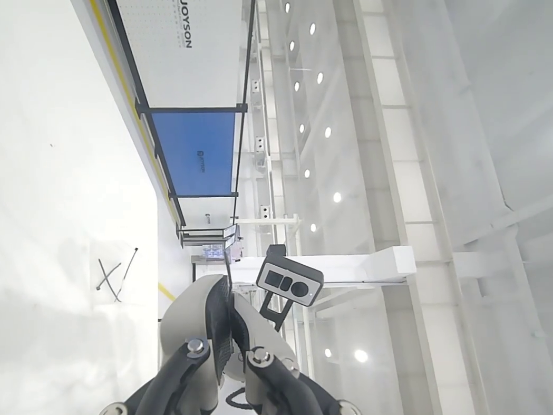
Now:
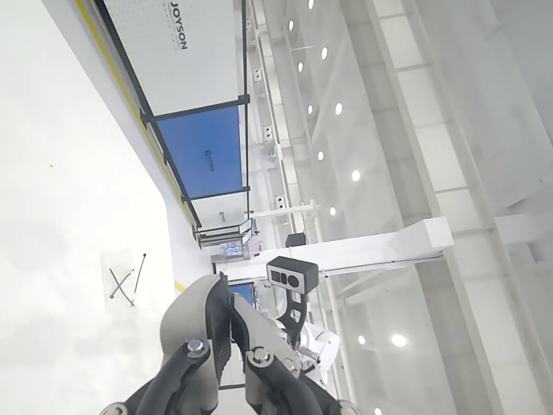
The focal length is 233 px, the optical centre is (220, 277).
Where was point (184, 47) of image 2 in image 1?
[188, 45]
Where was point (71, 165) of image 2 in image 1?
[73, 147]
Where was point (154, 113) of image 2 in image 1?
[150, 105]
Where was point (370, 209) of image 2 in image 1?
[347, 230]
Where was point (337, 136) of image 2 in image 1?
[323, 157]
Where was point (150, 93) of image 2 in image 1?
[148, 84]
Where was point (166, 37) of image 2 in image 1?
[173, 33]
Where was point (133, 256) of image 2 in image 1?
[122, 249]
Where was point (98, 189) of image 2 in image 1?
[95, 175]
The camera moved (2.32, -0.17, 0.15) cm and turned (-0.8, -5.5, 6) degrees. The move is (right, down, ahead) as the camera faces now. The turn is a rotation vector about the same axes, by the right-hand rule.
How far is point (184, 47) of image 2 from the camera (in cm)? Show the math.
Match in image 1: (188, 45)
Lens distortion: small
With the camera's turn undone = (188, 45) rotated by (0.8, 5.5, -6) degrees = (186, 45)
Shift in x = 186 − 184 = 2 px, too small to triangulate
Depth ≈ 134.1 cm
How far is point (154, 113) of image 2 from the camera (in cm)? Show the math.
Match in image 1: (150, 105)
Lens distortion: small
With the camera's turn undone = (150, 105) rotated by (0.8, 5.5, -6) degrees = (156, 112)
Shift in x = 156 − 154 = 2 px, too small to triangulate
Depth ≈ 168.7 cm
